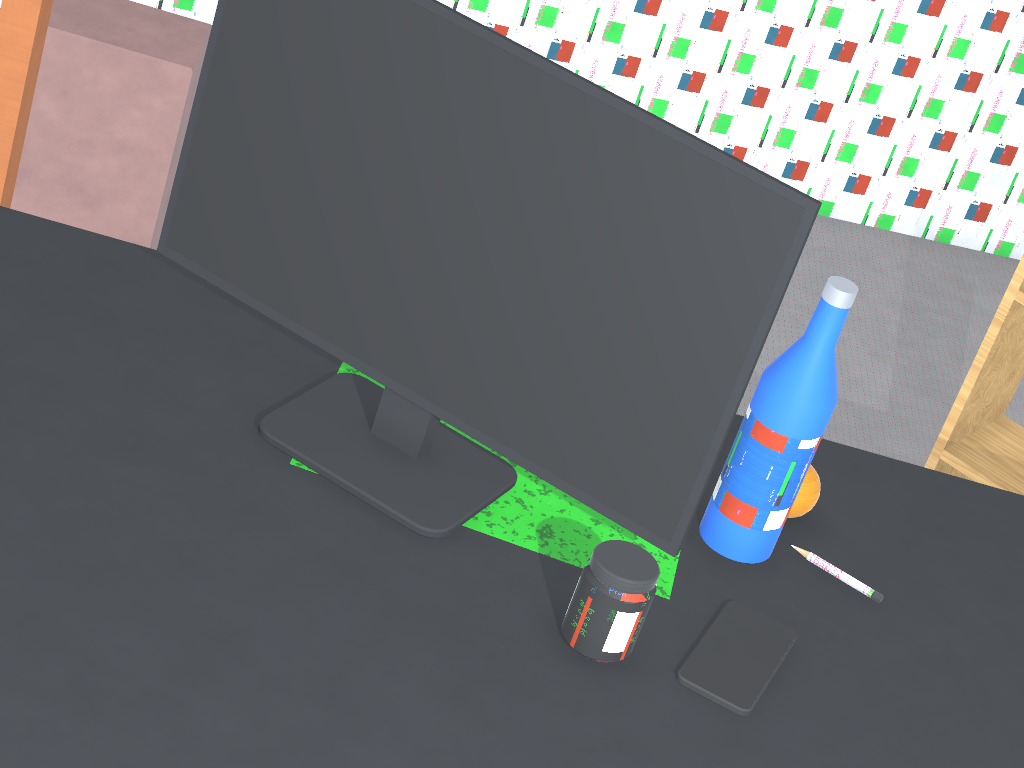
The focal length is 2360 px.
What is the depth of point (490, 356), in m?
2.180
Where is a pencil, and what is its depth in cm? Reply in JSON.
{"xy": [841, 575], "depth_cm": 233.1}
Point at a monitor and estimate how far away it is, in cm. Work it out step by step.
Position in the image: (479, 261)
Endpoints: (358, 497), (539, 54)
Span in the image = sqrt((539 - 358)**2 + (497 - 54)**2) = 479 px
True span ~ 45.3 cm
Depth = focal length * true span / span in the image = 2360 * 45.3 / 479 = 223.2 cm
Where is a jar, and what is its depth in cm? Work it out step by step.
Position in the image: (611, 601)
Endpoints: (588, 658), (634, 544)
Span in the image = sqrt((634 - 588)**2 + (658 - 544)**2) = 123 px
True span ~ 10.9 cm
Depth = focal length * true span / span in the image = 2360 * 10.9 / 123 = 209.1 cm
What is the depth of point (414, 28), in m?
2.103
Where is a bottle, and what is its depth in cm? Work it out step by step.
Position in the image: (779, 436)
Endpoints: (750, 402), (823, 433)
Span in the image = sqrt((823 - 750)**2 + (433 - 402)**2) = 79 px
True span ~ 7.5 cm
Depth = focal length * true span / span in the image = 2360 * 7.5 / 79 = 224.1 cm
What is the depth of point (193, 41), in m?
3.821
